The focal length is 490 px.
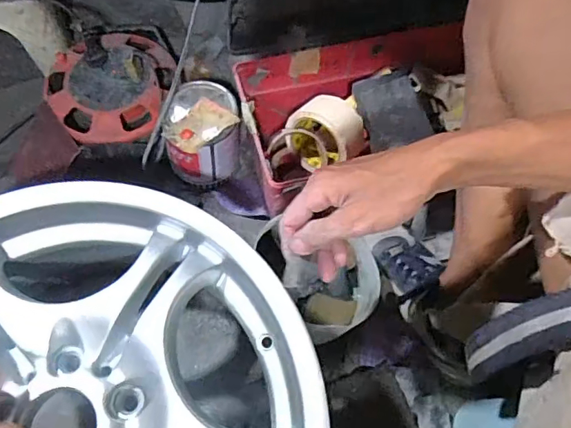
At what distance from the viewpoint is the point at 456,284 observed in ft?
1.903

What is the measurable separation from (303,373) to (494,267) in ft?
0.787

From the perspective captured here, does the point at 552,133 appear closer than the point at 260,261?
Yes

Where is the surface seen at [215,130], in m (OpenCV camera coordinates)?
(-0.090, -0.107, 0.619)

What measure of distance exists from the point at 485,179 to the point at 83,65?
1.862 feet

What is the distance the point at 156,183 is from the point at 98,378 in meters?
0.329

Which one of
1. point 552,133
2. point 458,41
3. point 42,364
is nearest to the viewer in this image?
point 552,133

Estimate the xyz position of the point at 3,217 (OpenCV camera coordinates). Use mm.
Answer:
(-287, 4, 479)

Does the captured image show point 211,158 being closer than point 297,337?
No

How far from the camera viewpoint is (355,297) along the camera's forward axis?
2.136ft

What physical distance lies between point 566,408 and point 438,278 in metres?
0.270

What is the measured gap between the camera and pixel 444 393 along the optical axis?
63.8 centimetres

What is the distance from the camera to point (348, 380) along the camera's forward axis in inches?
24.88

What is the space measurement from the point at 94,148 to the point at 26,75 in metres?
0.281

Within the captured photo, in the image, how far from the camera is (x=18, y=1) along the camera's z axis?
65.9 cm

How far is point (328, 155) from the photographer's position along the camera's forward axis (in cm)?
69.6

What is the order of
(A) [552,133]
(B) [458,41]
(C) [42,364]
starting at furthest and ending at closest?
(B) [458,41], (C) [42,364], (A) [552,133]

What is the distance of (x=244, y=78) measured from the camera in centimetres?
66.3

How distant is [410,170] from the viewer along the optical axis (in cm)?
36.6

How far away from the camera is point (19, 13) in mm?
677

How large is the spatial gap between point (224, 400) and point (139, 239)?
23.9 cm

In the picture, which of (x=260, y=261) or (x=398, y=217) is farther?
(x=260, y=261)

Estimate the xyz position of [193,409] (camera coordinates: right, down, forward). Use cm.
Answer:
(-8.0, 17.0, 42.1)
